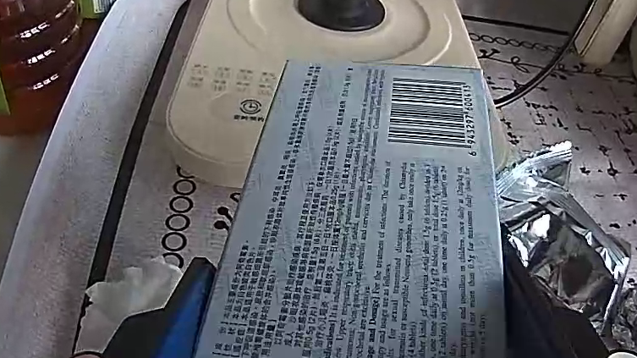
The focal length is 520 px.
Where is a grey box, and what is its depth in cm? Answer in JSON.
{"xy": [362, 234], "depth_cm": 11.5}
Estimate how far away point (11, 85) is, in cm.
22.4
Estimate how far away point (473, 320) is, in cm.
10.0
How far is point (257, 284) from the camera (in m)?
0.11
